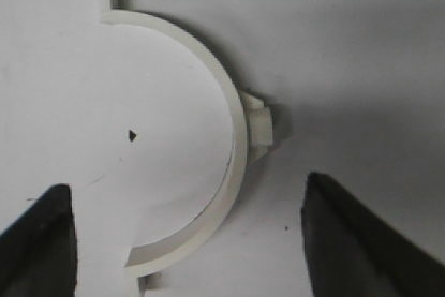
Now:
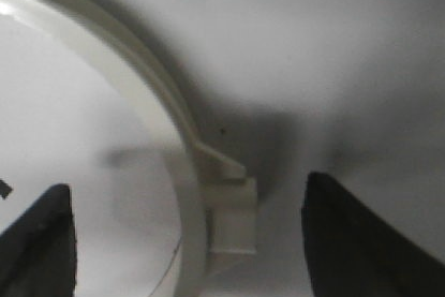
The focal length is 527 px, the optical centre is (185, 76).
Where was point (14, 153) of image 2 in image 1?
[138, 114]
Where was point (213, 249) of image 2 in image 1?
[251, 144]
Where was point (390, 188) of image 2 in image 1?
[341, 117]
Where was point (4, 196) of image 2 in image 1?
[132, 140]
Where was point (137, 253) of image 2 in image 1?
[207, 169]
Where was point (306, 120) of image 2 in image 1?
[291, 82]
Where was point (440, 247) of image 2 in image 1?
[374, 149]
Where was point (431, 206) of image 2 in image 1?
[364, 125]
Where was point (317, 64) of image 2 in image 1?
[293, 52]
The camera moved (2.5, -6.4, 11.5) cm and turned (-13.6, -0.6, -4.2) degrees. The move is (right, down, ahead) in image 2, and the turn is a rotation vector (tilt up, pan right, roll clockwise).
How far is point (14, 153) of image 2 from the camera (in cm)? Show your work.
In image 1: (138, 114)
Lens distortion: small
With the camera's turn undone = (138, 114) rotated by (13.6, 0.6, 4.2) degrees = (145, -15)
Shift in y = -15 - 153 = -168 px
Pixels from centre = -15 - 76 = -91 px
Depth = (focal length · move down - pixels from centre · move ahead) / shift = (527 · (-6.4) - (-91) · 11.5) / (-168) = (-3372.8 - (-1046.5)) / (-168) = -2326.3 / (-168) = 13.8 cm
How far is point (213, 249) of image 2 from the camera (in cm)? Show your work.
In image 1: (251, 144)
Lens distortion: small
With the camera's turn undone = (251, 144) rotated by (13.6, 0.6, 4.2) degrees = (256, 23)
Shift in y = 23 - 249 = -226 px
Pixels from centre = 23 - 76 = -53 px
Depth = (focal length · move down - pixels from centre · move ahead) / shift = (527 · (-6.4) - (-53) · 11.5) / (-226) = (-3372.8 - (-609.5)) / (-226) = -2763.3 / (-226) = 12.2 cm
